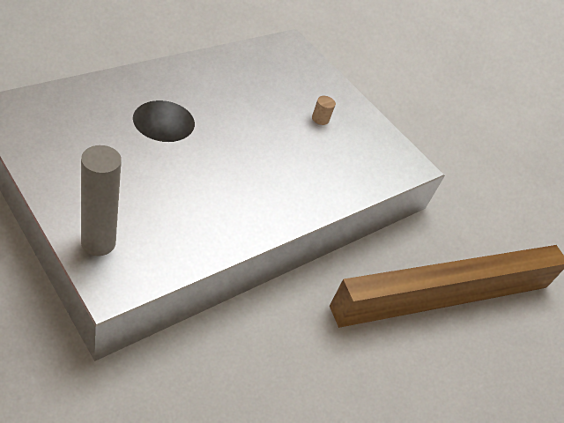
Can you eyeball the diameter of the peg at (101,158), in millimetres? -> 11 millimeters
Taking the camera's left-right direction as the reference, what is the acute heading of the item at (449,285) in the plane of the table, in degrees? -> 19 deg
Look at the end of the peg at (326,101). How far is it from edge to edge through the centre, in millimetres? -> 8 millimeters
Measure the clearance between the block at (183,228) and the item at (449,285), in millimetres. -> 20 millimeters
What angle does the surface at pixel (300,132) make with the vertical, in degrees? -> 90 deg
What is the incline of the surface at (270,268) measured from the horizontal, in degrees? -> 90 deg
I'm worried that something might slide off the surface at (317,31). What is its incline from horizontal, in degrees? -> 0 deg
